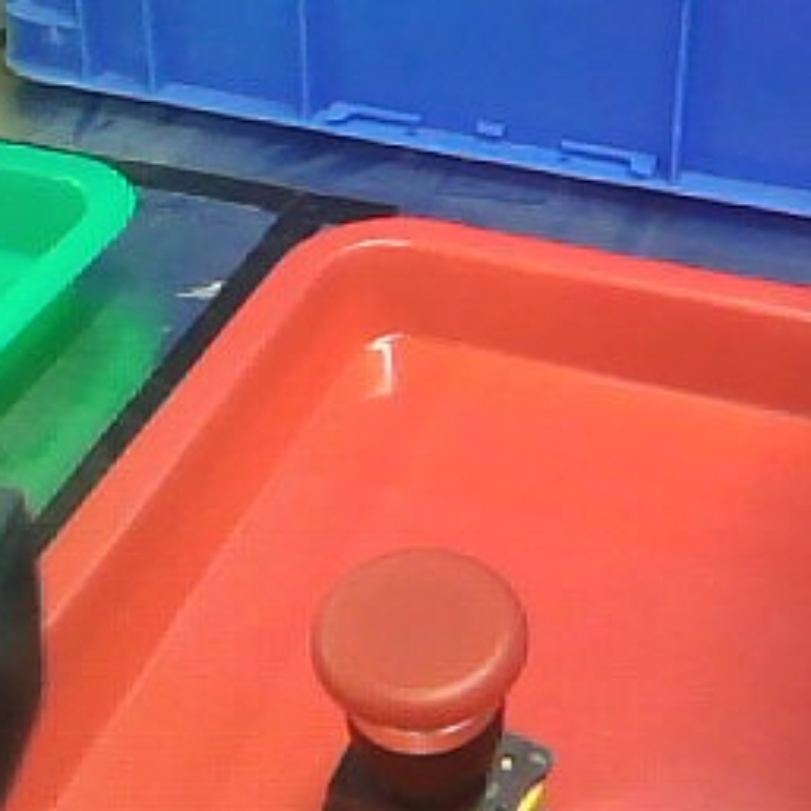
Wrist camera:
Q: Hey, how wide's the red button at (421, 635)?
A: Approximately 1.4 inches.
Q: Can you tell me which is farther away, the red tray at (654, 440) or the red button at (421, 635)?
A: The red tray.
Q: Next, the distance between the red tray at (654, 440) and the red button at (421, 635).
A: Approximately 6.6 inches.
